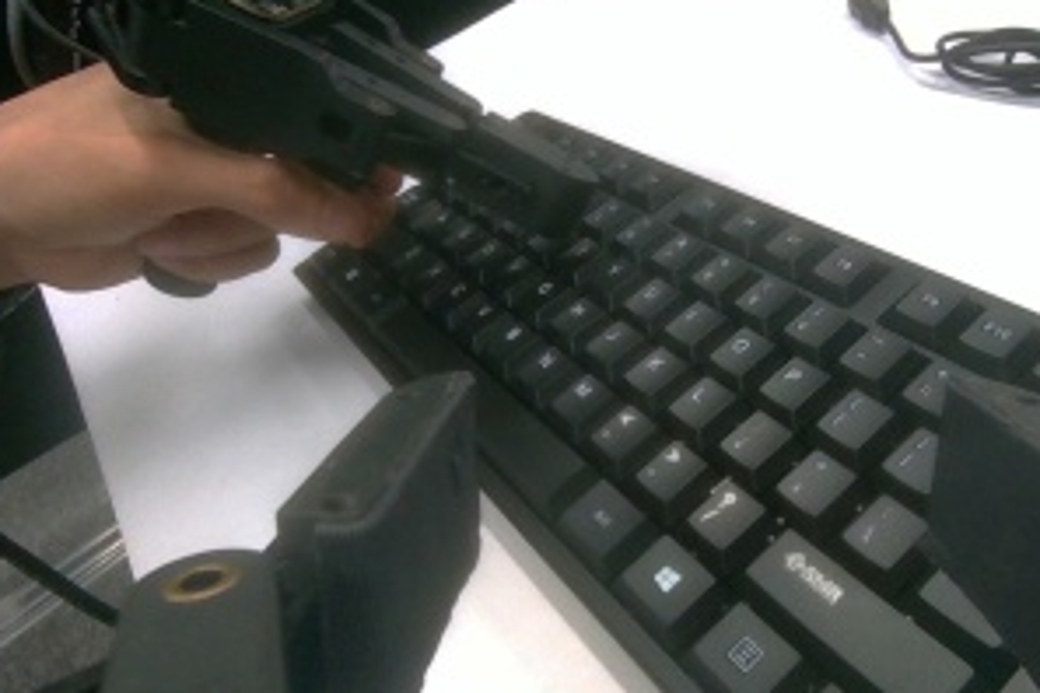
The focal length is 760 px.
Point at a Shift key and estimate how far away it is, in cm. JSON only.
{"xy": [887, 652], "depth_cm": 14.1}
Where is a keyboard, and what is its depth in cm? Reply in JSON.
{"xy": [712, 351], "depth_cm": 21.1}
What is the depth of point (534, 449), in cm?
20.2
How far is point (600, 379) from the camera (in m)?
0.22
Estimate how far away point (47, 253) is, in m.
0.24
